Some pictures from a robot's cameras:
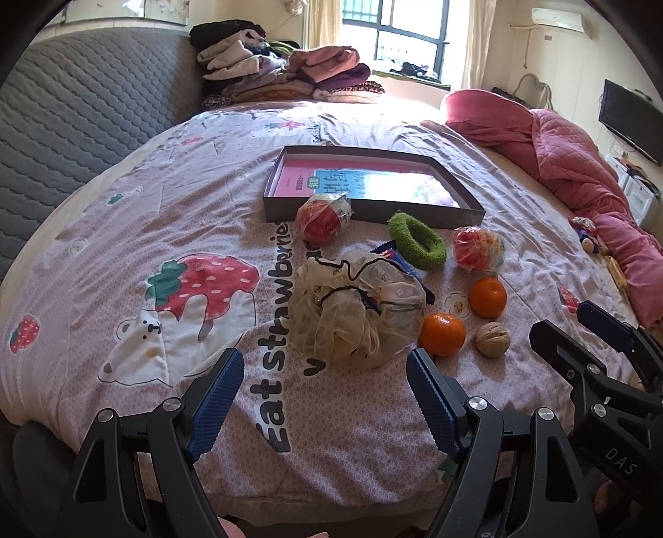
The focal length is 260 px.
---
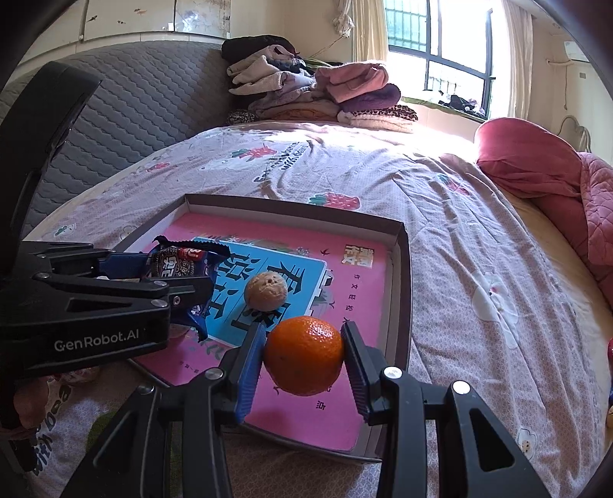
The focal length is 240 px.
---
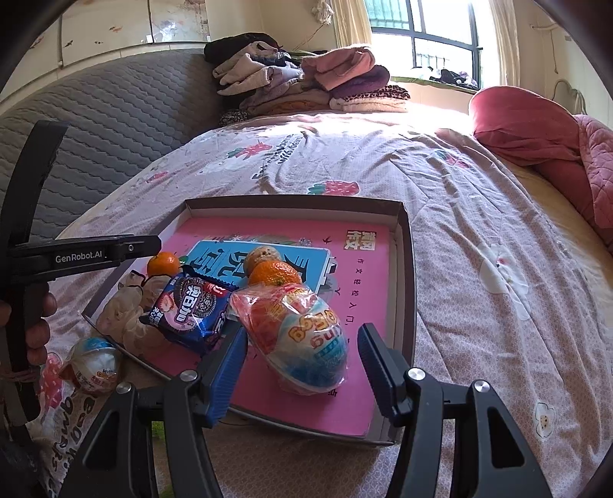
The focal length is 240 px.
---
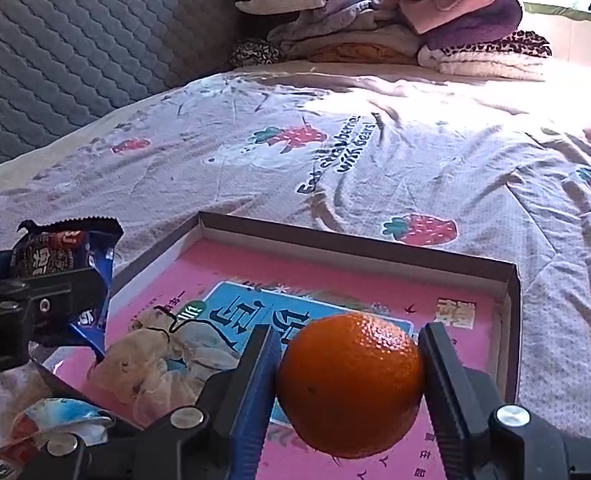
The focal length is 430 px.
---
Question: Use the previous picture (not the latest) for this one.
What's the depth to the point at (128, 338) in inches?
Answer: ~6 inches

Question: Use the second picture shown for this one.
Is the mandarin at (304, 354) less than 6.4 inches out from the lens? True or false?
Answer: true

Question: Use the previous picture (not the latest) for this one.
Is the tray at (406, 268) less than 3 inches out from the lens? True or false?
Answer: false

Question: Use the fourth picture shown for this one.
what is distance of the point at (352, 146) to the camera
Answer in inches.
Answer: ~23 inches

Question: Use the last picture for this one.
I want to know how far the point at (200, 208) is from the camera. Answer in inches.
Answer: ~18 inches

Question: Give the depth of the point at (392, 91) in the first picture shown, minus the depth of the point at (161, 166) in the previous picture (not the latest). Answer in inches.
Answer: 65 inches

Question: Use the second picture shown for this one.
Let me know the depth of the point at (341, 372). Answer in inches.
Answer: ~6 inches

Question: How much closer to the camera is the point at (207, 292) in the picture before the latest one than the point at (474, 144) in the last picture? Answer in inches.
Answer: 15 inches

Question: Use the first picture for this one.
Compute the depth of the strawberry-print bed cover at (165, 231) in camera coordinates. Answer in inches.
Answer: ~11 inches

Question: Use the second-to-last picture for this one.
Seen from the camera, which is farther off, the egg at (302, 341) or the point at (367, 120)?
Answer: the point at (367, 120)

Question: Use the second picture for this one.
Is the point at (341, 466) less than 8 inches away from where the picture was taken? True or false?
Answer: true

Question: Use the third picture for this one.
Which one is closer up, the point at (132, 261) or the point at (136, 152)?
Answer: the point at (132, 261)

